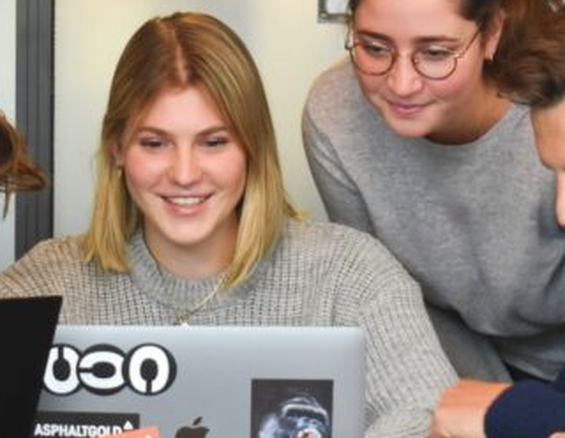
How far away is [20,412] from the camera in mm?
1489

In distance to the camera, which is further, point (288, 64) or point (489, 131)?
point (288, 64)

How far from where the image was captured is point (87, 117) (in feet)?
11.5

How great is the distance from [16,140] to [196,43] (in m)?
0.37

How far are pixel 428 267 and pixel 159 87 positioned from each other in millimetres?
540

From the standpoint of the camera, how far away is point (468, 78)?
2406mm

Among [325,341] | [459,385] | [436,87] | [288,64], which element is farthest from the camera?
[288,64]

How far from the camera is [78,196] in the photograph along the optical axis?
3524 mm

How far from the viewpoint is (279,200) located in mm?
2363

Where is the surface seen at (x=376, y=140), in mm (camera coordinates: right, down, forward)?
(139, -116, 2617)

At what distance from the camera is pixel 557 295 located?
8.46 ft

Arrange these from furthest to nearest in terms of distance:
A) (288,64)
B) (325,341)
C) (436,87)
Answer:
(288,64) > (436,87) > (325,341)

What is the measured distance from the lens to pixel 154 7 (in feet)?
11.5

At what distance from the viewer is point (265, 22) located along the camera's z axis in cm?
353

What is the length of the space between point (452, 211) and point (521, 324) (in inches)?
8.1

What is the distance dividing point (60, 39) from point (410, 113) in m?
1.27

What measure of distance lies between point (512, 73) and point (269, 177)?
60 cm

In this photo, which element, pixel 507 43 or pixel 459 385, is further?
pixel 507 43

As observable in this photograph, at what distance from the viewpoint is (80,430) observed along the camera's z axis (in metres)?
1.63

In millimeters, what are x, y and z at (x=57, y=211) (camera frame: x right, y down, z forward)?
(-450, -16, 3532)

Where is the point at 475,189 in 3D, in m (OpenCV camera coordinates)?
(0.28, -0.04, 2.55)

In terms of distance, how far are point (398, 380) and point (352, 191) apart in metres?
0.52

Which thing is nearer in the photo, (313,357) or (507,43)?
(313,357)
